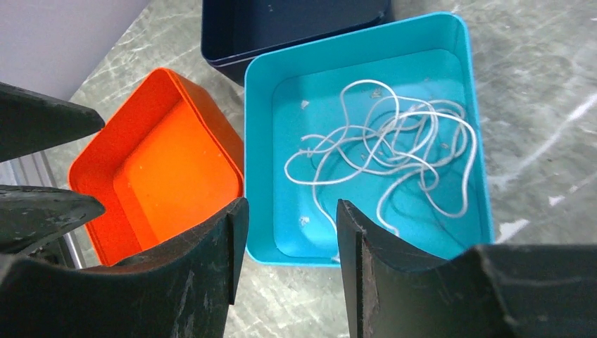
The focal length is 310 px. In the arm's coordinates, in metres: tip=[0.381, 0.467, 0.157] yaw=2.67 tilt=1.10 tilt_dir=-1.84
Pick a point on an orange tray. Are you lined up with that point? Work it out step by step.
Orange tray: at (158, 165)
Spot straight below the gripper: (355, 216)
Gap right in the image ≈ -0.244 m
Gap up in the image ≈ 0.064 m
Image right, in the arm's axes = (cos(yaw), sin(yaw)) = (cos(2.67), sin(2.67)) = (-0.891, 0.454)
Image up, in the arm's axes = (-sin(yaw), cos(yaw)) = (-0.454, -0.891)
Move = gap right · image right + gap up · image up = -0.244 · (-0.891, 0.454) + 0.064 · (-0.454, -0.891) = (0.188, -0.168) m
New position = tip + move = (0.381, 0.467) + (0.188, -0.168) = (0.569, 0.299) m
Length of the move = √(0.188² + (-0.168)²) = 0.252 m
Lined up (within 0.02 m)? 0.252 ≥ 0.02, so no
